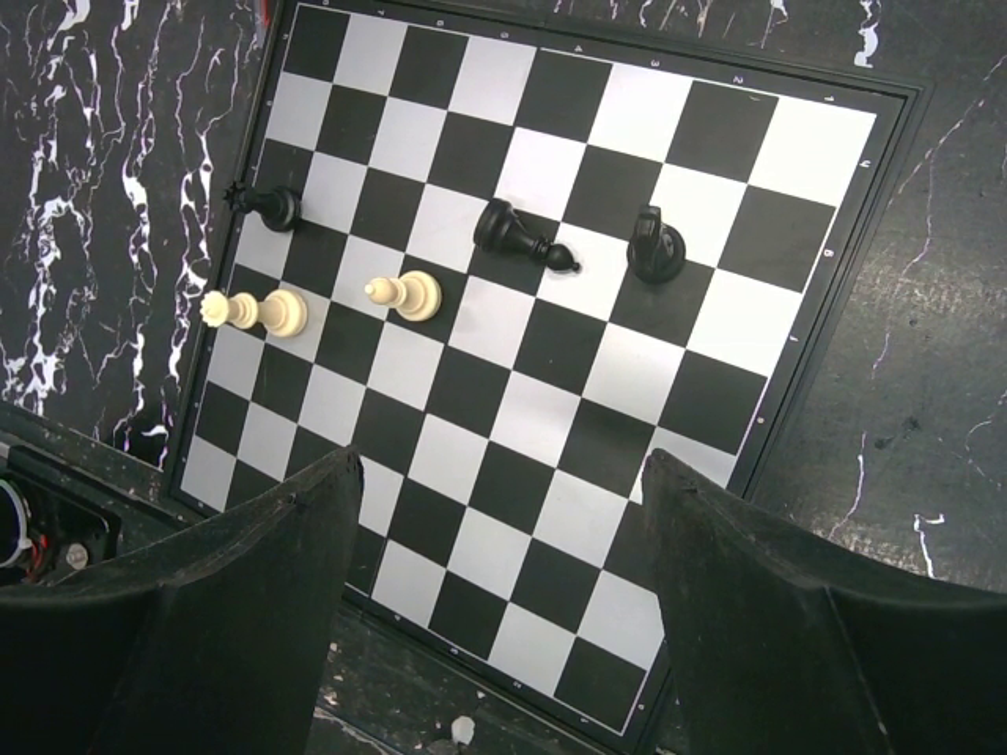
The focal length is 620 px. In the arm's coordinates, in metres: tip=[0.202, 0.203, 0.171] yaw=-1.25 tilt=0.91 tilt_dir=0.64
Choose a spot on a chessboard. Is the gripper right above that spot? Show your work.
Chessboard: at (505, 417)
Where the gripper would land: (616, 421)
Error right in the image ~ -0.052 m
Error up in the image ~ 0.001 m
Image right, in the arm's axes = (cos(yaw), sin(yaw)) = (cos(-1.25), sin(-1.25)) = (0.315, -0.949)
Image up, in the arm's axes = (-sin(yaw), cos(yaw)) = (0.949, 0.315)
Move = error right * image right + error up * image up = -0.052 * (0.315, -0.949) + 0.001 * (0.949, 0.315) = (-0.015, 0.050) m
New position = tip + move = (0.202, 0.203) + (-0.015, 0.050) = (0.187, 0.253) m
Length of the move = sqrt((-0.015)**2 + 0.050**2) = 0.052 m
Lined up (within 0.02 m)? 0.052 >= 0.02, so no
